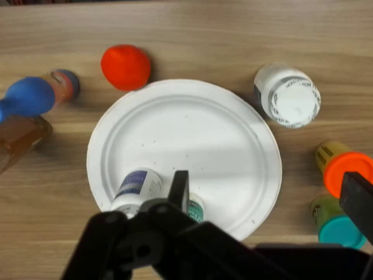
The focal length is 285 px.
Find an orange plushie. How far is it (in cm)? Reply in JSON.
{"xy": [125, 67], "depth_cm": 25.8}
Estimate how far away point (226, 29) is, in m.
0.284
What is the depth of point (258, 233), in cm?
37.9
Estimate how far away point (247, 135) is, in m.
0.313
